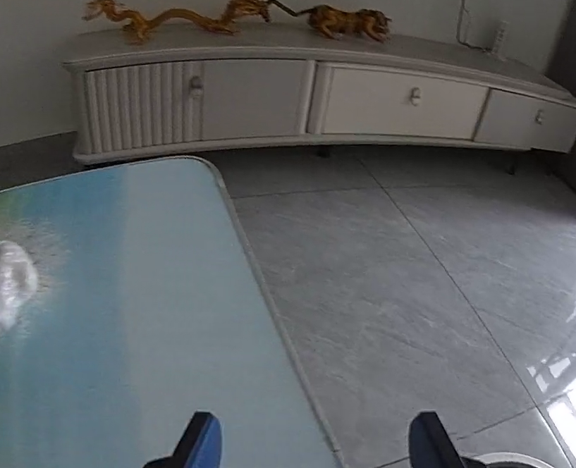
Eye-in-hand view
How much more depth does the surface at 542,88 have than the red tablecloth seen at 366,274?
The camera can't see the red tablecloth from here.
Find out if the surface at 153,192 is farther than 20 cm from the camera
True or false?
True
